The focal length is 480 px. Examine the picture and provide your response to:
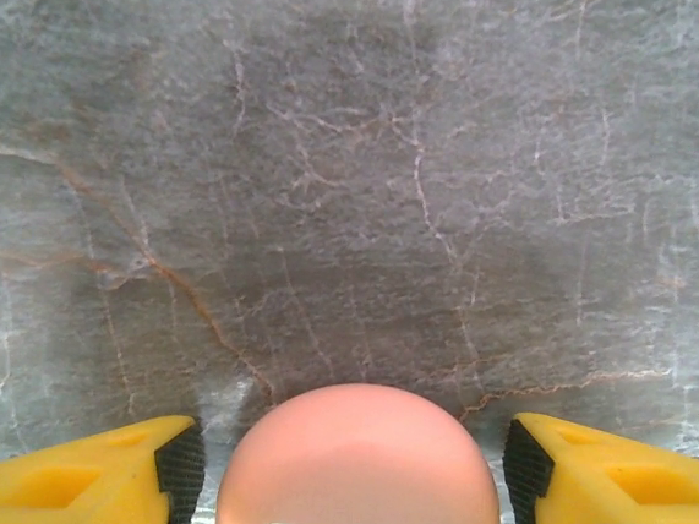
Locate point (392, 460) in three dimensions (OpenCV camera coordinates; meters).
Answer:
(0.007, 0.031, 0.074)

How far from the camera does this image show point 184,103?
73 millimetres

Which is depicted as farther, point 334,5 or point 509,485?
point 509,485

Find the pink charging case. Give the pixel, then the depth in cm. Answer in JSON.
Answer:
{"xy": [358, 479], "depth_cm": 7.3}

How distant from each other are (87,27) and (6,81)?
15mm

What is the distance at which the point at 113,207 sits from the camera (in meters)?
0.078

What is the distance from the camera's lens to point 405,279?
0.083 metres

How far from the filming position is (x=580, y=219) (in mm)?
81

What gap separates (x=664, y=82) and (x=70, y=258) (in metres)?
0.101

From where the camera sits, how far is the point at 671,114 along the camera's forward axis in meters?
0.075

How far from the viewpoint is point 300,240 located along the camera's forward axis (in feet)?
0.264

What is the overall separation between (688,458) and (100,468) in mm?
86

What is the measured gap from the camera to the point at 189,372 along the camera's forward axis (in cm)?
8.8

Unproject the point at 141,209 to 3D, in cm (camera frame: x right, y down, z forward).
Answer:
(-3.4, -0.9, 7.8)

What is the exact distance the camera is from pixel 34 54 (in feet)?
0.229

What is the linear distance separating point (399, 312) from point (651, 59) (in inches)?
2.23
